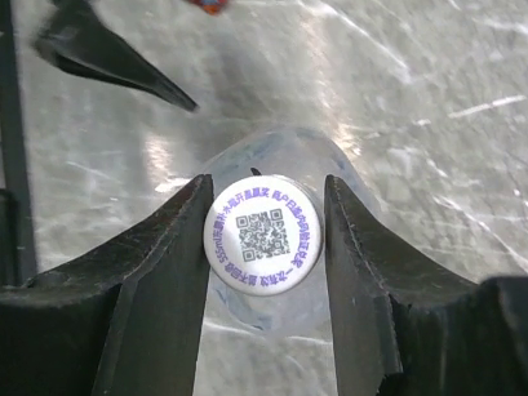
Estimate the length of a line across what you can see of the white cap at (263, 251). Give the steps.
Actual span ≈ 3.0 cm
Opposite edges: (263, 176), (263, 296)
Span in pixels = 296 − 176 = 120 px
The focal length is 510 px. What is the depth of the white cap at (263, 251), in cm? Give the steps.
Depth = focal length × actual span / span in pixels = 510 × 3.0 / 120 = 12.8 cm
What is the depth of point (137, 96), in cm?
41.3
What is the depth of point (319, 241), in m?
0.125
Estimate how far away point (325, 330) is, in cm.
35.7
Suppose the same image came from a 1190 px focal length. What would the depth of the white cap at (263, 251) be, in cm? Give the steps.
Depth = focal length × actual span / span in pixels = 1190 × 3.0 / 120 = 29.8 cm
